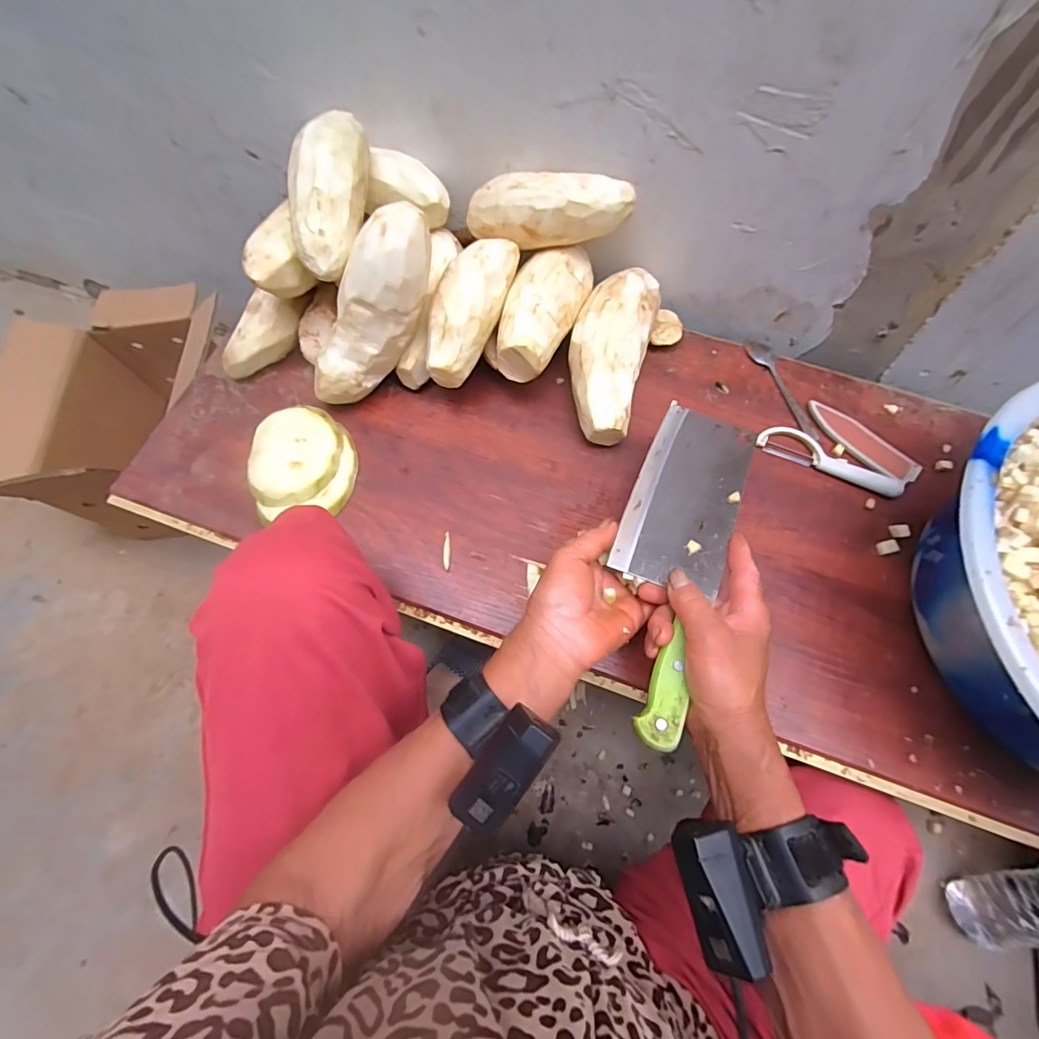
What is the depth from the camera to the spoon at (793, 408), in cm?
51.8
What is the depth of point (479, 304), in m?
0.44
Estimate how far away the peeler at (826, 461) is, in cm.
48.1
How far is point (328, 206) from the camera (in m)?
0.40
